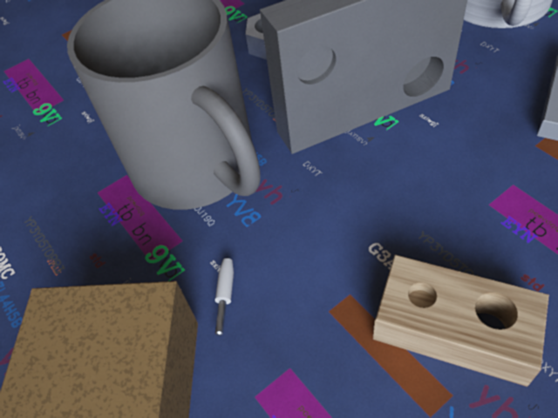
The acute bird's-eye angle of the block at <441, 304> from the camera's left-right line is 21°.
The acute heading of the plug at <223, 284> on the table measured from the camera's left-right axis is 87°.
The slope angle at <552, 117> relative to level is 1°.
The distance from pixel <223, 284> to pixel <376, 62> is 14.8 cm.
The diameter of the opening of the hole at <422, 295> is 1.3 cm.
